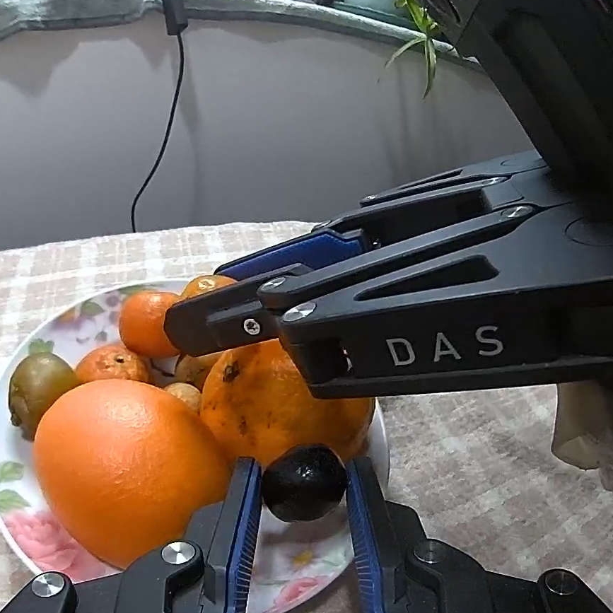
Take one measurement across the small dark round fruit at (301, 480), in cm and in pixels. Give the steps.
Physical size ≈ 2.1 cm
Edge pixels: (284, 453), (323, 515)
Size in pixels = √((323 − 284)² + (515 − 453)²) = 73 px
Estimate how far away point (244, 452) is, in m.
0.16
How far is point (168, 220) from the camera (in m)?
0.48
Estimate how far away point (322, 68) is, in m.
0.41
